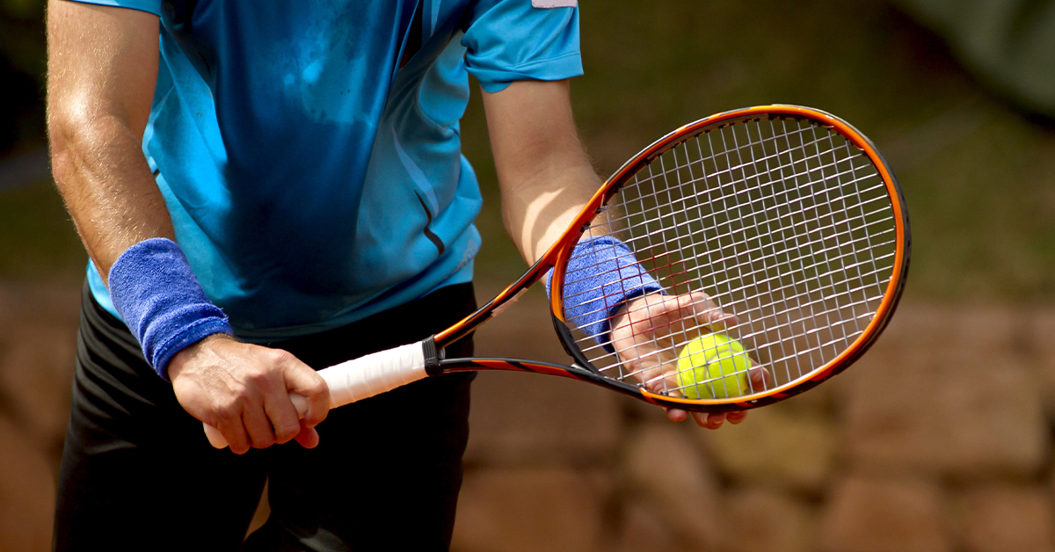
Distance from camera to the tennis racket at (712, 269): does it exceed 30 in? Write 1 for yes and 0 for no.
1

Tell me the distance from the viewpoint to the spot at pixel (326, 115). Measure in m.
1.347 m

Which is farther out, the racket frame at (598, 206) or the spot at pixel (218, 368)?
the racket frame at (598, 206)

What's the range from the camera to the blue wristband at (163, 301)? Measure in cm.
120.0 cm

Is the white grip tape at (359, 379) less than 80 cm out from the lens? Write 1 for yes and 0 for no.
0

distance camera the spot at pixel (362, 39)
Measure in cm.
134.3 cm

